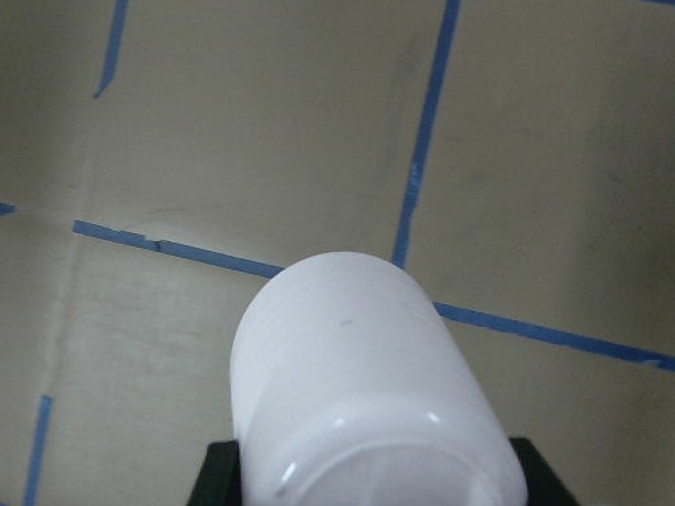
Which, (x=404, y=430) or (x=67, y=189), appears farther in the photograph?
(x=67, y=189)

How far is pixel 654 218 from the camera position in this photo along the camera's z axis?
0.412 meters

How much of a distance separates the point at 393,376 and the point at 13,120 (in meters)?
0.452

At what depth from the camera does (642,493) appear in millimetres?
420

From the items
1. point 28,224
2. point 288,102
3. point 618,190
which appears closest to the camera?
point 618,190

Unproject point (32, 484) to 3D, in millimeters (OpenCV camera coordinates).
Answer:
(-245, 186, 486)

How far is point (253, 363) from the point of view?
6.58 inches

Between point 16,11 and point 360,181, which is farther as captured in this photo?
point 16,11

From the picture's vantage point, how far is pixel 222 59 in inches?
17.71

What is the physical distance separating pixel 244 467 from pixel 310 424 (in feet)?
0.072

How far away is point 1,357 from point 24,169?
152mm

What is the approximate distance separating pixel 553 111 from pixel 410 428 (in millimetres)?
346

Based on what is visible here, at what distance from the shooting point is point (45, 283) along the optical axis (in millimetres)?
478

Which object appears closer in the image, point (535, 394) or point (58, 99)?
point (535, 394)

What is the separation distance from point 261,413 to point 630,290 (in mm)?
346

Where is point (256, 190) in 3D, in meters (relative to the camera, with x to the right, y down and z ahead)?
(-0.060, -0.046, 0.450)

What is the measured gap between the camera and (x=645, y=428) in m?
0.418

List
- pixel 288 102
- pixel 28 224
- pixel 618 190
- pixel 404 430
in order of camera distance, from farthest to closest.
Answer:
pixel 28 224 → pixel 288 102 → pixel 618 190 → pixel 404 430

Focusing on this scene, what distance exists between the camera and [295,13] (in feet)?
1.445

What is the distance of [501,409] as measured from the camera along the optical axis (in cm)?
43.1

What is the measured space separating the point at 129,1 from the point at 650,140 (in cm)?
38.5

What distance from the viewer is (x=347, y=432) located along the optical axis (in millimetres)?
126

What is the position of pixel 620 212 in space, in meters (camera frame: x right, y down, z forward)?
(0.189, -0.027, 0.415)
